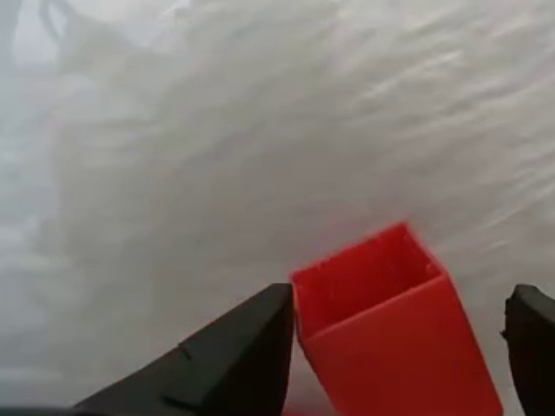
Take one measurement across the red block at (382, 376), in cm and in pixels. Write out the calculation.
True span ≈ 3.0 cm
Edges: (333, 401), (472, 334)
Span in pixels = √((472 - 333)² + (401 - 334)²) = 154 px
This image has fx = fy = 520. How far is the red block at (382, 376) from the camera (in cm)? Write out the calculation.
Depth = focal length × true span / span in pixels = 520 × 3.0 / 154 = 10.1 cm
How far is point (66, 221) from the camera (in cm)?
11.4
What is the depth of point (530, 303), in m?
0.092
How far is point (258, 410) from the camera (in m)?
0.082
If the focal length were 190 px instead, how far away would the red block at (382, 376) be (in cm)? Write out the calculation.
Depth = focal length × true span / span in pixels = 190 × 3.0 / 154 = 3.7 cm
